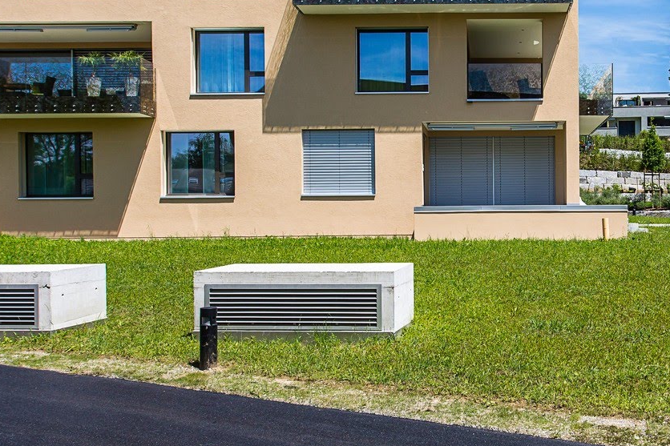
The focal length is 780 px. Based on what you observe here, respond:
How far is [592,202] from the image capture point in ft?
96.0

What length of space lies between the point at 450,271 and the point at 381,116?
27.8 feet

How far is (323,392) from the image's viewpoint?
25.2 ft

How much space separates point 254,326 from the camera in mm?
10052

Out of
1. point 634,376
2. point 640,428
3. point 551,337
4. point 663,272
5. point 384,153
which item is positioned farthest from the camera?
point 384,153

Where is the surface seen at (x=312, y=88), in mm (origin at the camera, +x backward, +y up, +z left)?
(-22421, 3751, 508)

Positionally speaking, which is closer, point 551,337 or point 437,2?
point 551,337

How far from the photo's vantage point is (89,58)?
23.3 metres

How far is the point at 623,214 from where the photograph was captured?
63.4 feet

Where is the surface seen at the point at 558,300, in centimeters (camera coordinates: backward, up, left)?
(-1139, -117, -336)

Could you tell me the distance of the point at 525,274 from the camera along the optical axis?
1386 centimetres

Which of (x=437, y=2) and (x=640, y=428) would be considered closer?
(x=640, y=428)

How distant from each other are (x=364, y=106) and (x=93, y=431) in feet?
54.2

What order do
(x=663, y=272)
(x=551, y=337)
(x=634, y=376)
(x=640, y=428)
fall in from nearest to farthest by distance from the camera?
(x=640, y=428) → (x=634, y=376) → (x=551, y=337) → (x=663, y=272)

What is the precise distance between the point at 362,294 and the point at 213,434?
11.6ft

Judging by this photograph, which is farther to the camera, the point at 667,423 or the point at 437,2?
the point at 437,2

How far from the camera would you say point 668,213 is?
31174 millimetres

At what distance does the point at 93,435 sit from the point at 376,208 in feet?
52.6

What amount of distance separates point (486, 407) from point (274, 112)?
16709 mm

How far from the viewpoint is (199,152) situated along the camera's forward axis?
2334 cm

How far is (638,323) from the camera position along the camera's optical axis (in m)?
9.62

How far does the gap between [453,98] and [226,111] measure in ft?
20.8

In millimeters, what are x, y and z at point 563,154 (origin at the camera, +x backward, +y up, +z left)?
(-21551, 1959, -6521)
